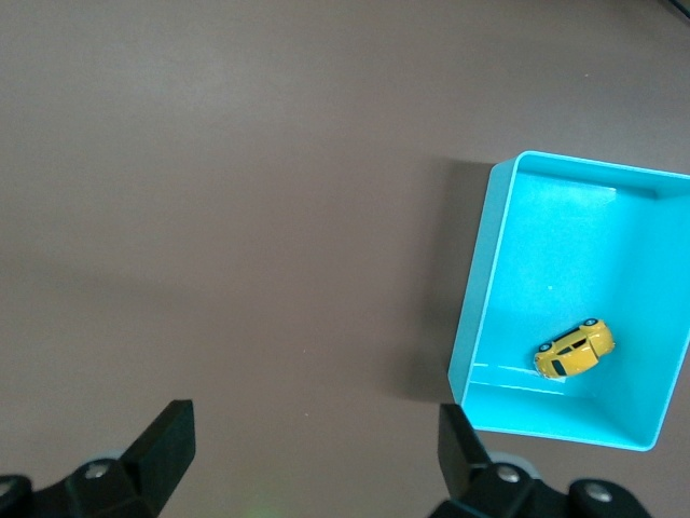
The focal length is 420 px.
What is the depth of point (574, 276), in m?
0.552
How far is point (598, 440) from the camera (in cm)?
48.0
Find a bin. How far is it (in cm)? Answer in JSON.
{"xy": [474, 302], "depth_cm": 49.6}
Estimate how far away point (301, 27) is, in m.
0.498
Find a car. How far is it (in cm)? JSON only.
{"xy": [575, 349], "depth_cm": 53.3}
